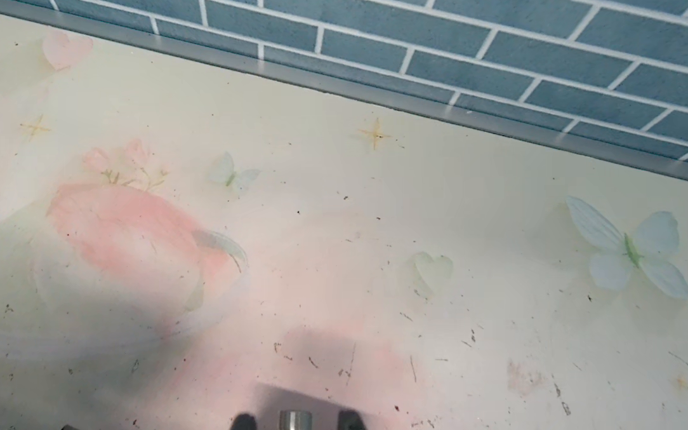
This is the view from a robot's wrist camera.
What's the camera's distance to point <107, 198>? Give it in centimetres. -> 35.9 centimetres
Estimate depth: point <606, 301>. Give it in centimetres. -> 41.5 centimetres
I want to know how far point <76, 189> is from point <215, 189>. Give it in centimetres. -> 12.5 centimetres
For this image, is point <215, 189> less than 18 centimetres away from the camera? -> no
Point <606, 301> from point <626, 182>, distance? Give it in centimetres. -> 12.6 centimetres
what is distance between point <326, 418> and point <107, 198>
Give it in centimetres. -> 25.3 centimetres
What's the camera's distance to point <76, 189>? Give it in centimetres. -> 35.7 centimetres
Of the two, point <326, 418> and point <617, 65>, which one is farther back? -> point <617, 65>
